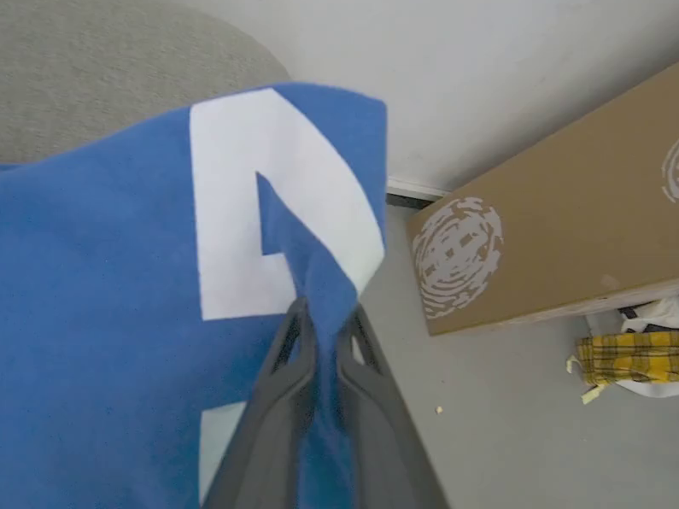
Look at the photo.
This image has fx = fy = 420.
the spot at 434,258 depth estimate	0.774 m.
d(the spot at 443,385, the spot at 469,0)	0.592 m.
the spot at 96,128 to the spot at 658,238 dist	0.541 m.
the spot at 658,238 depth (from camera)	0.463 m.
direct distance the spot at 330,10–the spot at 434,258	0.474 m.
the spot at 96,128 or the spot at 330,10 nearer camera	The spot at 96,128.
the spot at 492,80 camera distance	0.536 m.
